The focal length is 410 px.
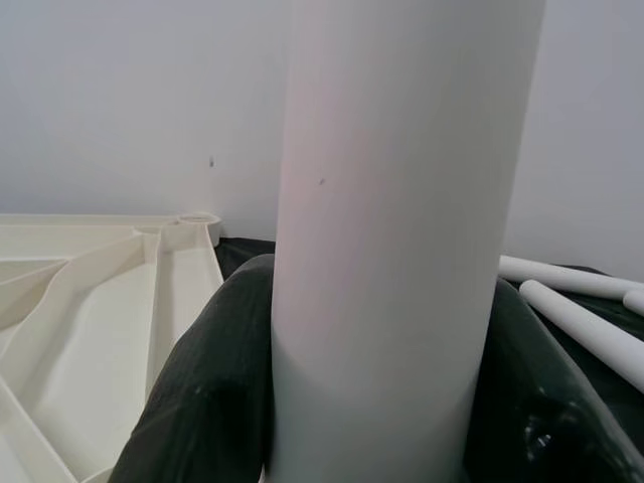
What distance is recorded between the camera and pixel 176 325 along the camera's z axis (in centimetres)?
29.3

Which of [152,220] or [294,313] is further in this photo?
[152,220]

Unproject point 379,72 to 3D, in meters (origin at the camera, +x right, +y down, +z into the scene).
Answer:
(0.007, -0.021, 0.053)

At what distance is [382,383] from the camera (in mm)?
57

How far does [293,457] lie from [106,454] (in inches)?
6.10

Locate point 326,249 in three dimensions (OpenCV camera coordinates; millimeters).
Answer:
(1, 2, 57)

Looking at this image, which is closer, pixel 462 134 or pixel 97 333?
pixel 462 134

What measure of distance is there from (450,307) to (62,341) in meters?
0.300

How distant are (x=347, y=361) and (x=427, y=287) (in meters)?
0.015

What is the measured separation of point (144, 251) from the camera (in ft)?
1.413

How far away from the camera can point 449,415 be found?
0.061 meters

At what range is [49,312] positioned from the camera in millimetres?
279

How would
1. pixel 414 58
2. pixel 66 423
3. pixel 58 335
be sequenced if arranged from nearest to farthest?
1. pixel 414 58
2. pixel 66 423
3. pixel 58 335

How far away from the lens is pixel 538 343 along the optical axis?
6.1cm

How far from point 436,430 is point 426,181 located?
3.7cm

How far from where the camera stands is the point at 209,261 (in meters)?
0.426

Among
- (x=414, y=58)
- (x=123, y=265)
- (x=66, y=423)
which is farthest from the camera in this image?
(x=123, y=265)

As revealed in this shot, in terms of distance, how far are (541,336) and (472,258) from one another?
0.058 ft

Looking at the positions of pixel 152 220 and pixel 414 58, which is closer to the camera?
pixel 414 58

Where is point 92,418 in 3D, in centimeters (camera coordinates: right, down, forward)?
(-11.4, 9.0, 20.0)

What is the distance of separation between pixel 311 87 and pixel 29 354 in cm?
26.7

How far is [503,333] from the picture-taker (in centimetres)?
6.3

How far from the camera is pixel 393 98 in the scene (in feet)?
0.175
